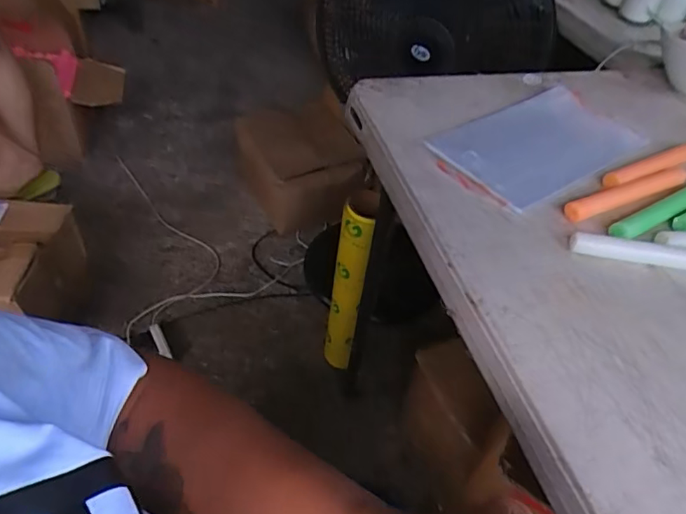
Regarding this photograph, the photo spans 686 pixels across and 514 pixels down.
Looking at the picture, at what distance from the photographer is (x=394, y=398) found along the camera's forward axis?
49.49 inches

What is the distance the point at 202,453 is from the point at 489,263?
32.8 cm

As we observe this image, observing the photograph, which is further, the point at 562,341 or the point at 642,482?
the point at 562,341

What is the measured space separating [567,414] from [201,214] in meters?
1.53

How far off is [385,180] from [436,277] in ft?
0.56

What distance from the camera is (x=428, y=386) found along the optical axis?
0.99 m

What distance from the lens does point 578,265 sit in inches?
20.78

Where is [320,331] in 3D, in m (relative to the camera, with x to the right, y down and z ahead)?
(-0.059, 0.202, 1.436)

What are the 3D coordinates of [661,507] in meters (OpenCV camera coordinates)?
(0.225, 0.177, 0.360)

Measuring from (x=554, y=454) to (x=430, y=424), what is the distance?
61.7 centimetres

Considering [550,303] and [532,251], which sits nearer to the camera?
[550,303]

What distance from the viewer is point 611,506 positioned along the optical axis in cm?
36.0

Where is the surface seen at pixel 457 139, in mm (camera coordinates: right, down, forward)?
(140, -142, 657)

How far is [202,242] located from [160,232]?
15.4 cm

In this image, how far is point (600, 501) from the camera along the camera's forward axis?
1.188 ft

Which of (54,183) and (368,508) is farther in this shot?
(54,183)

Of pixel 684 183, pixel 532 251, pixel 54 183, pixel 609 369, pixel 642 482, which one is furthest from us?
pixel 54 183

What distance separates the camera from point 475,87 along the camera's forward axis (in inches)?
29.86

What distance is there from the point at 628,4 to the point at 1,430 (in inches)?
45.99

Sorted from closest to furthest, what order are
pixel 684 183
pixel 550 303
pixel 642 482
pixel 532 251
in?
pixel 642 482, pixel 550 303, pixel 532 251, pixel 684 183

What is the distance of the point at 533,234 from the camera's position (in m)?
0.56

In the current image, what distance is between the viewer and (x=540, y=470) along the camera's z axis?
0.41 meters

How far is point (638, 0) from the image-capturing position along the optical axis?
98.4 cm
